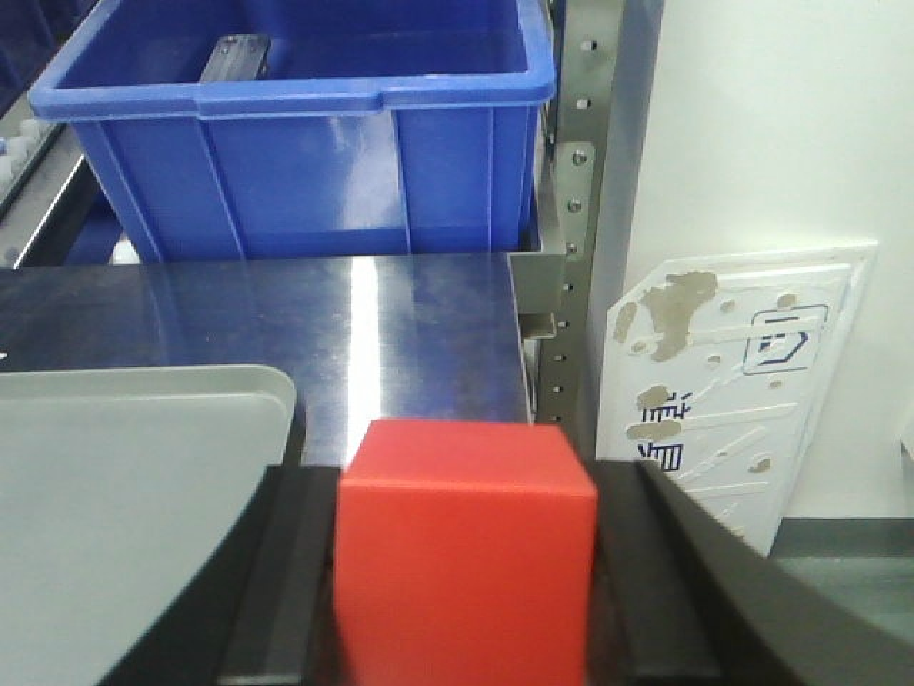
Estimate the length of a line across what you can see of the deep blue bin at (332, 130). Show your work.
Real span: about 31.4 cm
Opposite edges: (76, 130), (534, 130)
Apparent span = 534 - 76 = 458 px
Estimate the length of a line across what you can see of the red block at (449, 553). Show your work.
Real span: about 3.2 cm
Opposite edges: (336, 553), (591, 553)
Apparent span = 591 - 336 = 255 px
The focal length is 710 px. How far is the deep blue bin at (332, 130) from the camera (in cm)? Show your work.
Depth = focal length * real span / apparent span = 710 * 31.4 / 458 = 48.7 cm
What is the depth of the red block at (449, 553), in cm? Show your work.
Depth = focal length * real span / apparent span = 710 * 3.2 / 255 = 8.9 cm
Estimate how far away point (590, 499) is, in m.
0.09
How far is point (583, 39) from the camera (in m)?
0.61
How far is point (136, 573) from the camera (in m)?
0.35
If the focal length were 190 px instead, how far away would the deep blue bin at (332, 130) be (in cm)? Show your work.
Depth = focal length * real span / apparent span = 190 * 31.4 / 458 = 13.0 cm
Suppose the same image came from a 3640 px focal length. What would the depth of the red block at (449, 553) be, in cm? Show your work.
Depth = focal length * real span / apparent span = 3640 * 3.2 / 255 = 45.7 cm
